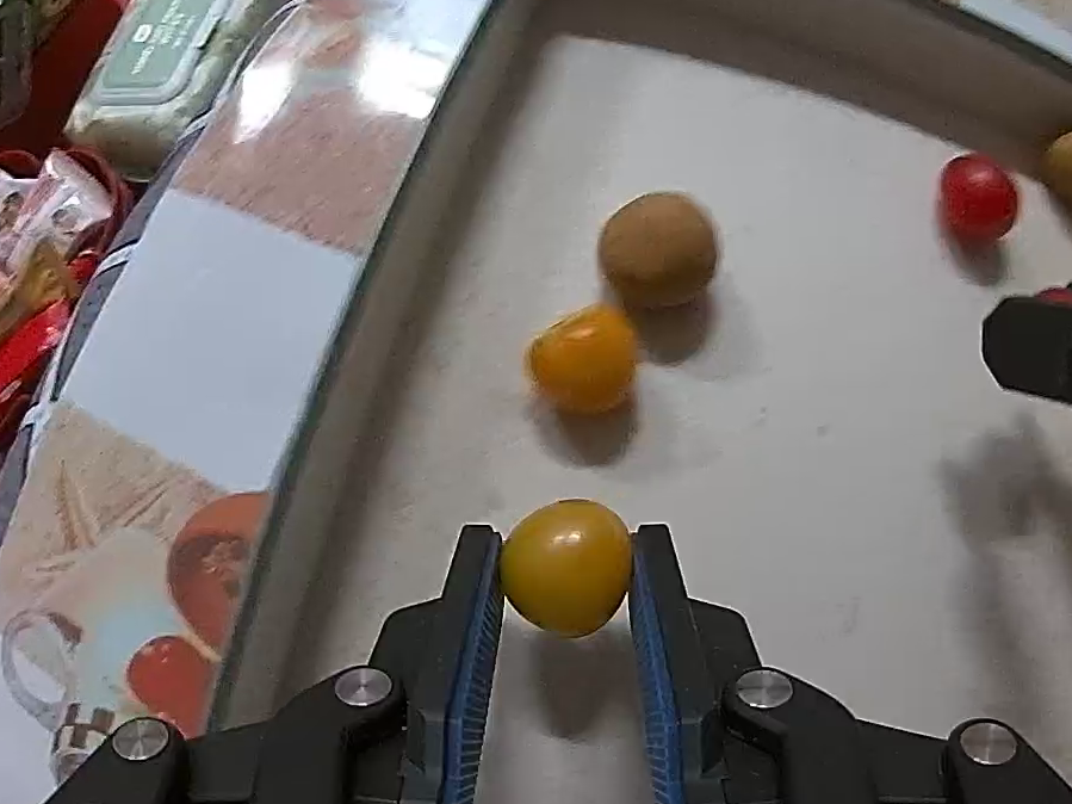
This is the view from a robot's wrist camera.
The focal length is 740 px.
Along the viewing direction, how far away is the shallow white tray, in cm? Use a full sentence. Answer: Measured from the camera, the shallow white tray is 18.7 centimetres away.
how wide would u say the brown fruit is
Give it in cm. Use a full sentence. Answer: The real-world width of the brown fruit is close to 2.6 centimetres.
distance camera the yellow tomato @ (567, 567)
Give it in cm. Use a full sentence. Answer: In camera coordinates, the yellow tomato @ (567, 567) has a depth of 10.7 centimetres.
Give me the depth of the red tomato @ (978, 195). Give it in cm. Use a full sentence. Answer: The range from the camera to the red tomato @ (978, 195) is 16.1 centimetres.
